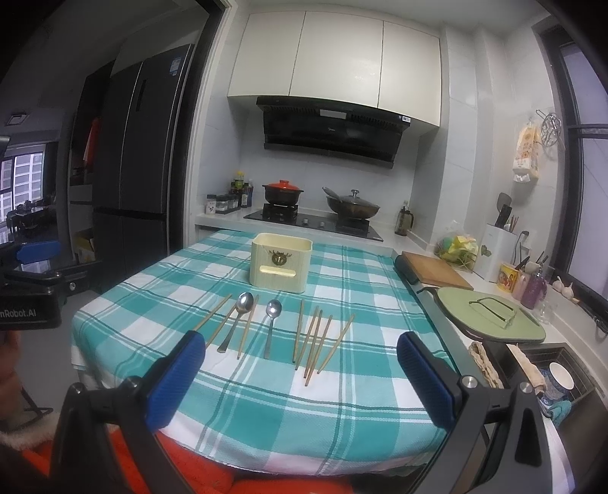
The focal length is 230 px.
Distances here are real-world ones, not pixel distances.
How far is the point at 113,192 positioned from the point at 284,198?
1156 mm

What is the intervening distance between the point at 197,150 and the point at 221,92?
0.406 metres

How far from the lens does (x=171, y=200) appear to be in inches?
41.55

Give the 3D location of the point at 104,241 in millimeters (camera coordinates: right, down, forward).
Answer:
(-1406, -154, 1243)

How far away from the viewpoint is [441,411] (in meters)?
0.063

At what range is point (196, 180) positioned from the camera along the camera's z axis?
105.6cm

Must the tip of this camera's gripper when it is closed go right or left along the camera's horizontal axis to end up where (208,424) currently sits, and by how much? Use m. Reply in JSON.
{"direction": "left", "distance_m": 0.121}

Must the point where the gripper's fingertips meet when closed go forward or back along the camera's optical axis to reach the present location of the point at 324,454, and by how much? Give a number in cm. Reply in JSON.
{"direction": "forward", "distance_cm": 9.4}

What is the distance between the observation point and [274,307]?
20.58 inches

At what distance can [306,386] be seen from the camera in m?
0.335

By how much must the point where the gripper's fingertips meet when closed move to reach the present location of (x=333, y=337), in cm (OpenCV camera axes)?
(7.0, 12.1, 34.5)

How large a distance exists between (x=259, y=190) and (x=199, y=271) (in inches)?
43.50

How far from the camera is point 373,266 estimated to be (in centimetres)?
94.0

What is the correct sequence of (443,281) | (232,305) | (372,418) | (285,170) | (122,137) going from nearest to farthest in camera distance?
(372,418)
(232,305)
(443,281)
(122,137)
(285,170)

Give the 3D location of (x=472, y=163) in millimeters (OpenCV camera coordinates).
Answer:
(925, -530, 914)

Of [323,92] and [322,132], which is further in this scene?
[322,132]

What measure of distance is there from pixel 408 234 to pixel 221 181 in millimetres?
1251

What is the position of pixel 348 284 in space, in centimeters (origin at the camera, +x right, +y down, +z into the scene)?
(15.6, 6.8, 74.1)

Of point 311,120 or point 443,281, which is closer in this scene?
point 443,281

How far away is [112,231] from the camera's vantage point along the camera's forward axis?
47.23 inches

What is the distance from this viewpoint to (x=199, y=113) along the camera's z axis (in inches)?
35.40

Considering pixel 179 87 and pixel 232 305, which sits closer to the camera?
pixel 232 305

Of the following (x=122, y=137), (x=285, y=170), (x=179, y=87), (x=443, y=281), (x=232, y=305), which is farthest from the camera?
(x=285, y=170)

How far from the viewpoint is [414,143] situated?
135.9cm

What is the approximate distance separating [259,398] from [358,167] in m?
1.533

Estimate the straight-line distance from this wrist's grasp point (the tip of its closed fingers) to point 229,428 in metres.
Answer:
0.233

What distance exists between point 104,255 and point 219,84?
4.608 ft
